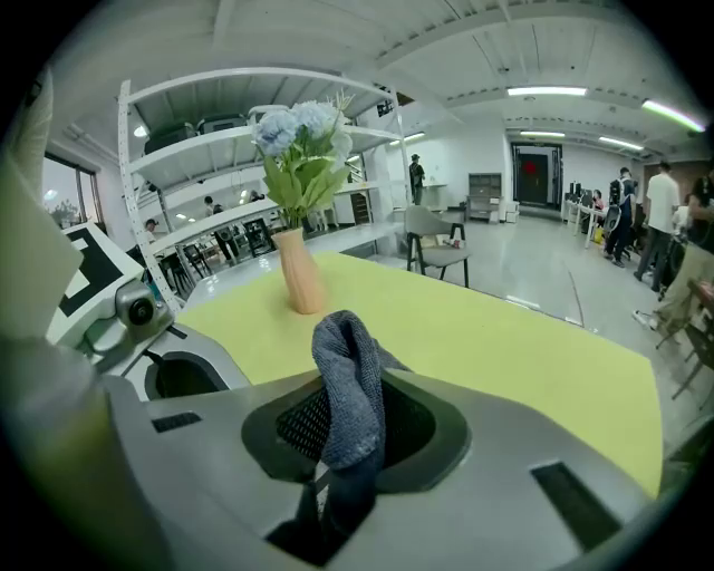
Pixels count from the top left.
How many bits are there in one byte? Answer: Eight bits
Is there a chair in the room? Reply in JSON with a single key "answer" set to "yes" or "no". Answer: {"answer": "yes"}
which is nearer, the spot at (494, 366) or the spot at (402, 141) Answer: The spot at (494, 366).
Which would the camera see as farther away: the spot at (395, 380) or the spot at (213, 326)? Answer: The spot at (213, 326).
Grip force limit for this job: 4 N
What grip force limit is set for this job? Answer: 4 N
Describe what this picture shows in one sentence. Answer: A wide-angle view from a gripper holding a dark cloth at a yellow-green tabletop with a vase of flowers, in a large white room with shelves, a chair and several people in the background.
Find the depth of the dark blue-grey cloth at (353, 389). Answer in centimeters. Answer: Around 7.3 centimeters.
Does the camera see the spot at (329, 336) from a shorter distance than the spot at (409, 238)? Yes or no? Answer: Yes.
